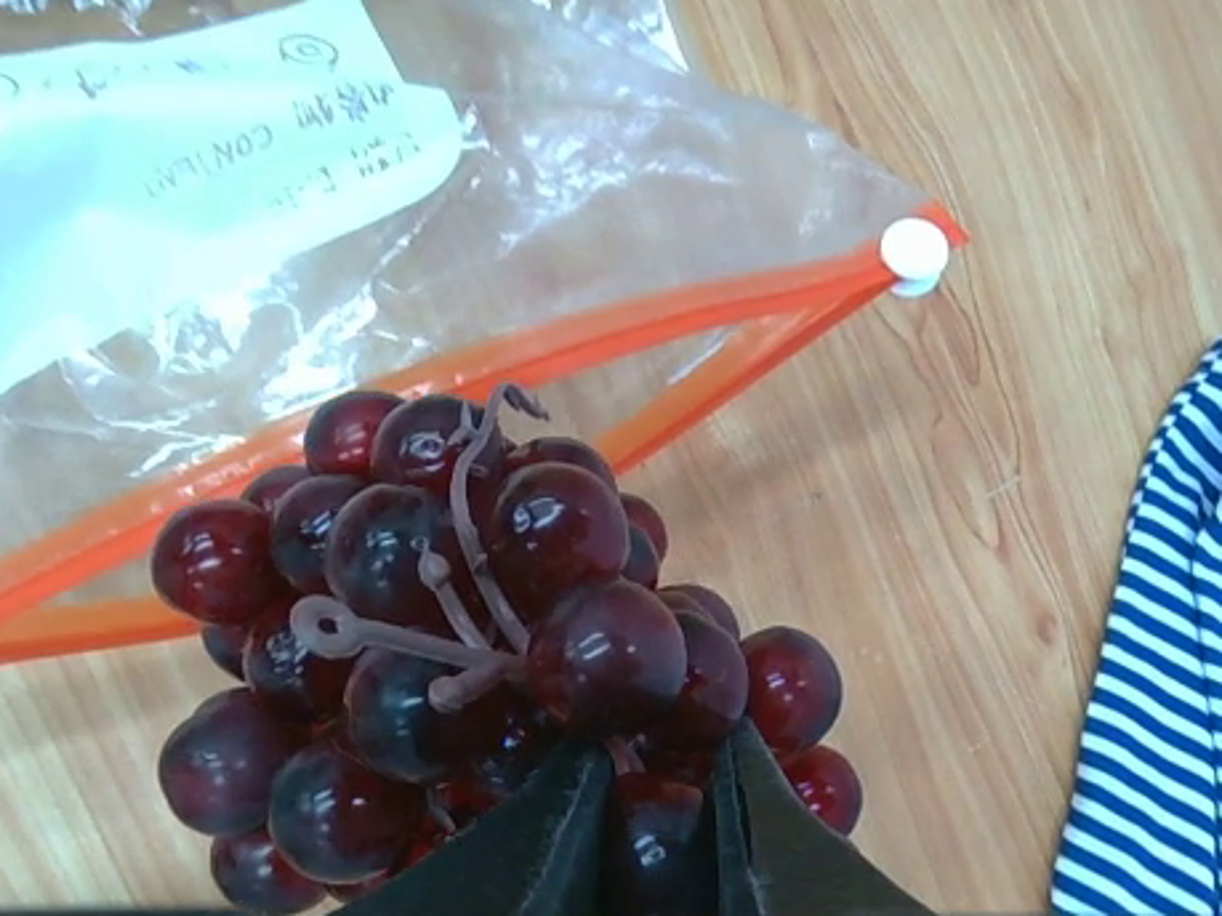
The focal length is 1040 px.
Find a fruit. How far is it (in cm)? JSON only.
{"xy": [216, 573], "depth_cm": 14.1}
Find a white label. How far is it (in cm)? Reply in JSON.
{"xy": [86, 187], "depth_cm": 16.9}
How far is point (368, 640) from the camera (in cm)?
12.4
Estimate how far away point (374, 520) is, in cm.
12.5
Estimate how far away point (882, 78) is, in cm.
32.2
